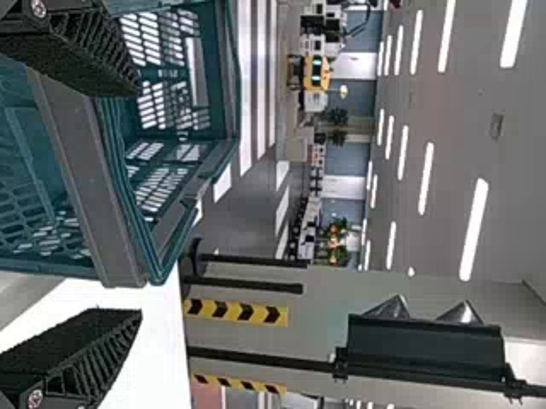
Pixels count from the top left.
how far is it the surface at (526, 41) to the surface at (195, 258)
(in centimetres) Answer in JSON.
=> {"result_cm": 345.9}
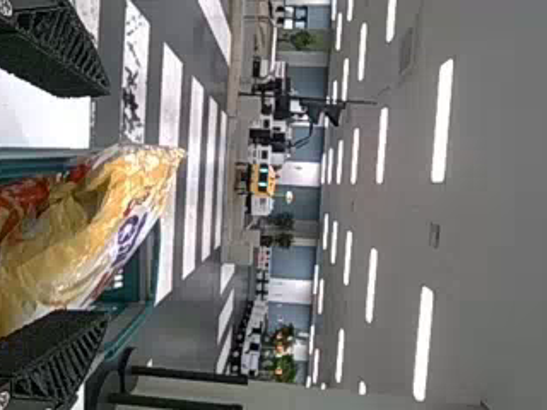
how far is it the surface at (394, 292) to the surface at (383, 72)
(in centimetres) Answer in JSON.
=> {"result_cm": 378.5}
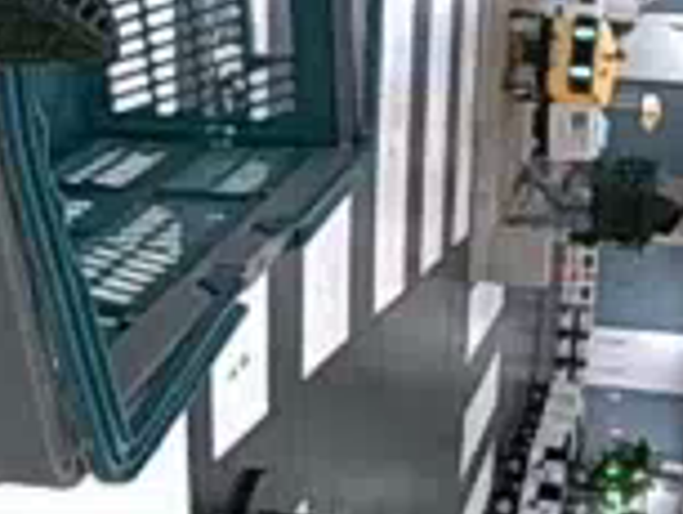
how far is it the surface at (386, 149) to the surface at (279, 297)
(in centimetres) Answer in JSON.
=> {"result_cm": 130.8}
